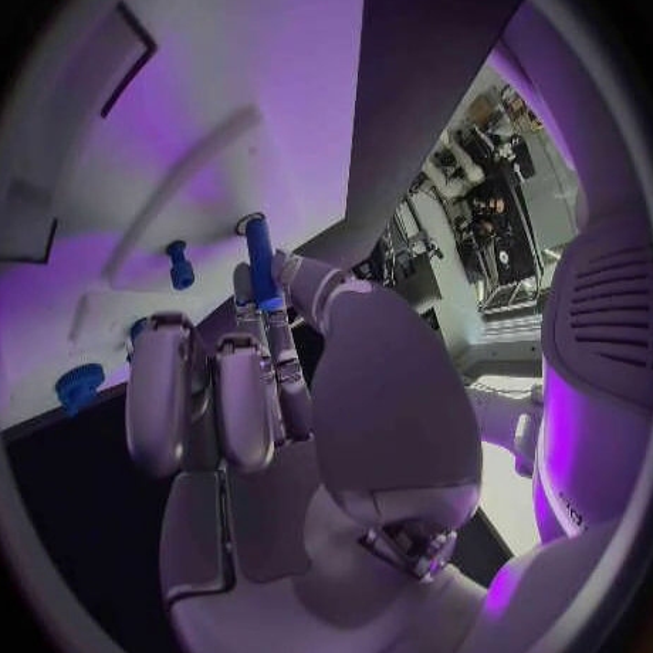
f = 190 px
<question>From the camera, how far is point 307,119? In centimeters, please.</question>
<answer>7.4 cm.</answer>
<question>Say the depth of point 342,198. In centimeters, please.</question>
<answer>17.3 cm.</answer>
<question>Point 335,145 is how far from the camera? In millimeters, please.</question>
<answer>101 mm.</answer>
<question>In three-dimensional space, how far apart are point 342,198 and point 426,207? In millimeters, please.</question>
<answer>3003 mm.</answer>
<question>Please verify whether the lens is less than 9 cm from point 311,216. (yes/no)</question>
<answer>No.</answer>
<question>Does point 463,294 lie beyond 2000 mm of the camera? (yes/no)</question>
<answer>Yes.</answer>
